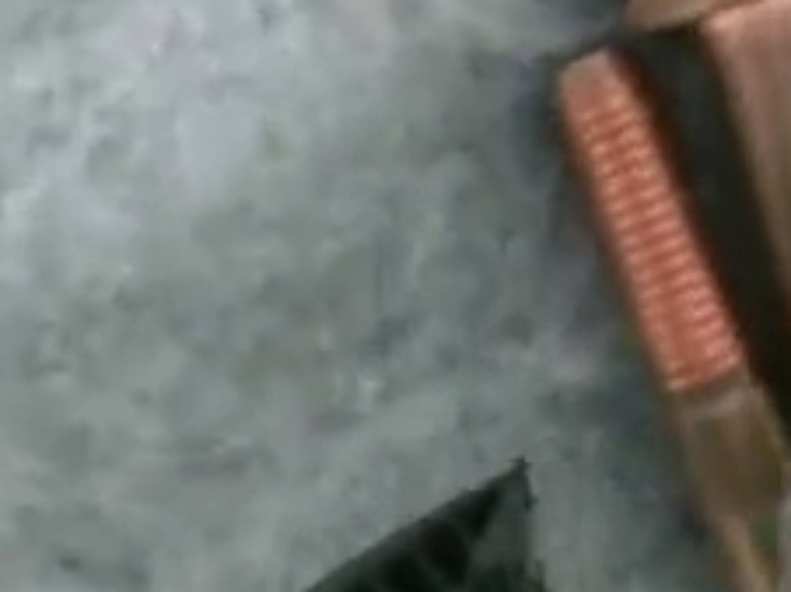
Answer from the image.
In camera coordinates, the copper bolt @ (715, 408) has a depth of 12.8 centimeters.
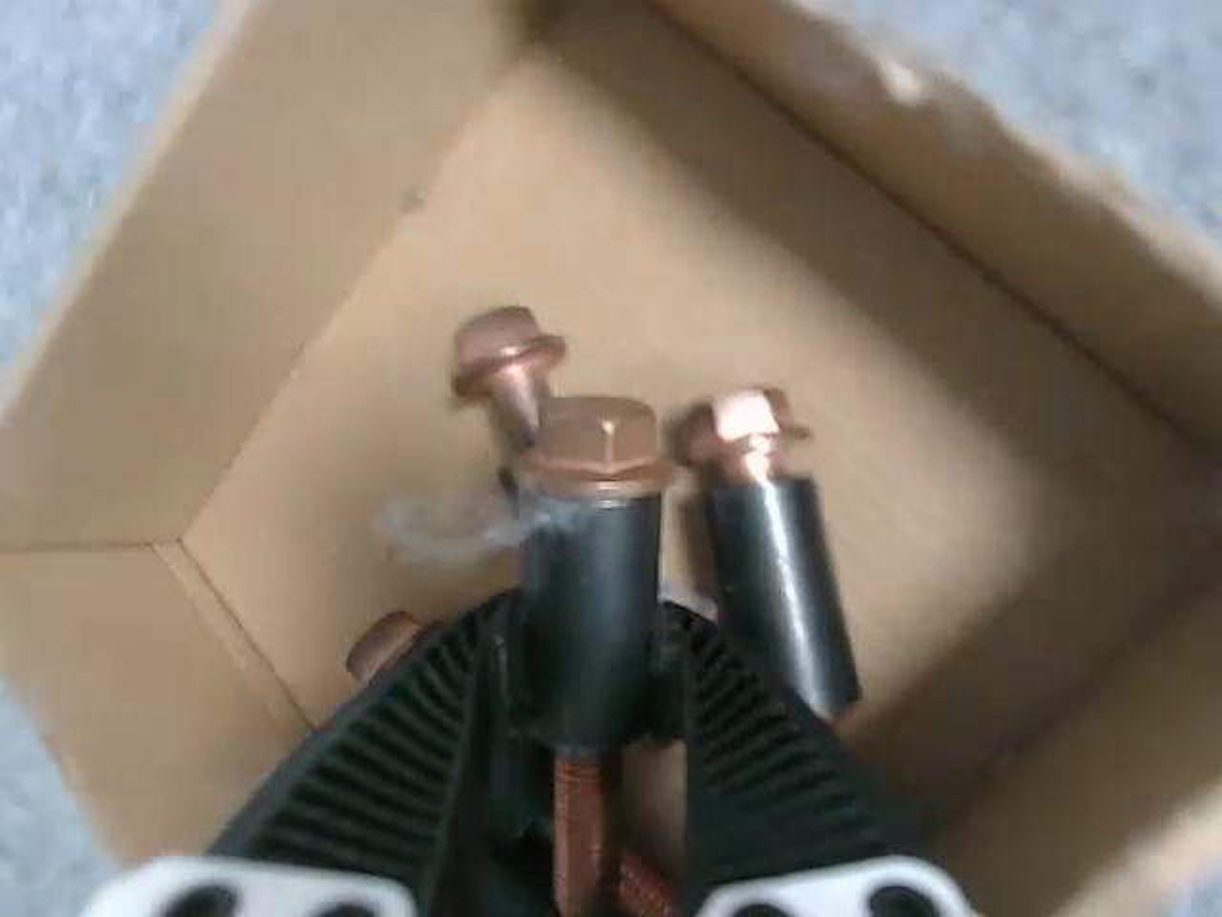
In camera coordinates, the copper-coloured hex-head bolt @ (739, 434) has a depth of 12.9 centimeters.
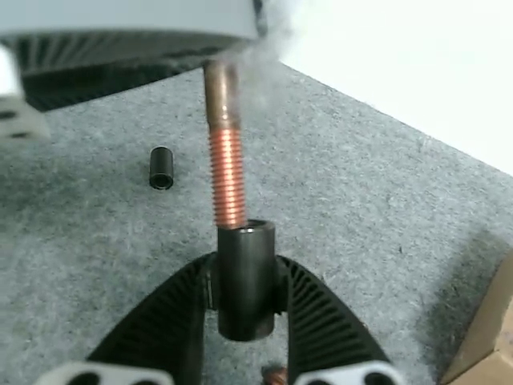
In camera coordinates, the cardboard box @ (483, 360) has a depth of 17.5 centimeters.
